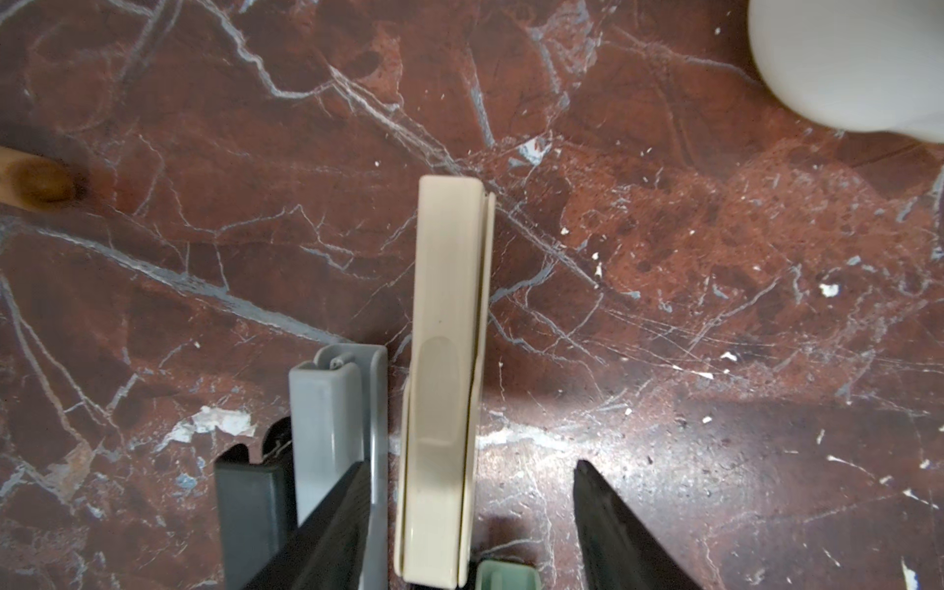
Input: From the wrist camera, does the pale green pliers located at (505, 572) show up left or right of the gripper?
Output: right
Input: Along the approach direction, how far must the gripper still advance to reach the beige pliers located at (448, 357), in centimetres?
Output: 2.5 centimetres
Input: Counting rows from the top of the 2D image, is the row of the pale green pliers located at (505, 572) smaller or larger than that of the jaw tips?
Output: larger
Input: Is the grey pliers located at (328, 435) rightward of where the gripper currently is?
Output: nope
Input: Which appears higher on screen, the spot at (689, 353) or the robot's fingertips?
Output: the spot at (689, 353)
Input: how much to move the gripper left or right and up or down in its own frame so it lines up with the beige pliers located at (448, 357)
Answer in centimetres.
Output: 0.7 centimetres left / 2.2 centimetres up
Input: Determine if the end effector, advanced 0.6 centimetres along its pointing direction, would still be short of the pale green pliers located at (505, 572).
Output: yep
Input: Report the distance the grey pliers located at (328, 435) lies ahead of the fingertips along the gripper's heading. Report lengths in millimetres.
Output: 18 millimetres
